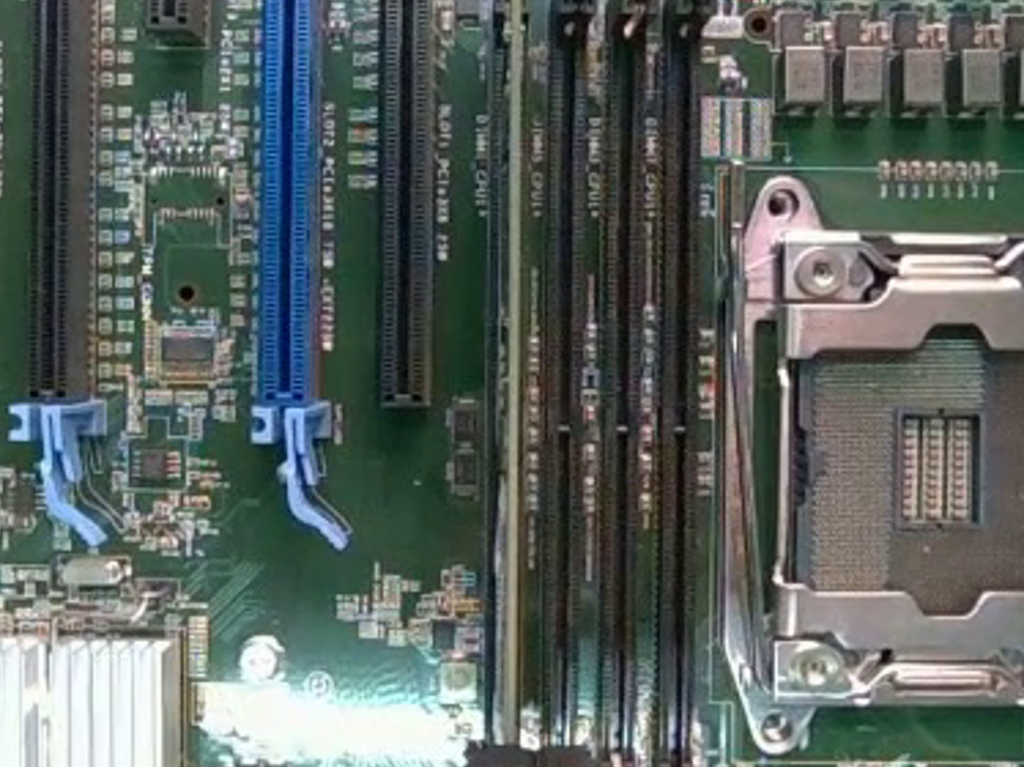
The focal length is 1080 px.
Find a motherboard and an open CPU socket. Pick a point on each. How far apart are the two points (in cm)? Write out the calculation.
Motherboard: pixel (321, 710), depth ≈ 19.7 cm
Open CPU socket: pixel (940, 464), depth ≈ 19.4 cm
Difference across the image ≈ 12.1 cm
Depth difference = 19.7 - 19.4 = 0.3 cm
Distance = sqrt(difference across the image^2 + depth difference^2) = sqrt(12.1^2 + 0.3^2) = 12.1 cm
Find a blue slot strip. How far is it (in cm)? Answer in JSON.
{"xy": [283, 135], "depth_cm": 19.0}
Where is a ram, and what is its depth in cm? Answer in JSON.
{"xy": [513, 341], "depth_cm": 17.4}
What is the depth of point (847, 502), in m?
0.19
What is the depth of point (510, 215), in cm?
18.4
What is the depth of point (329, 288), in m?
0.20
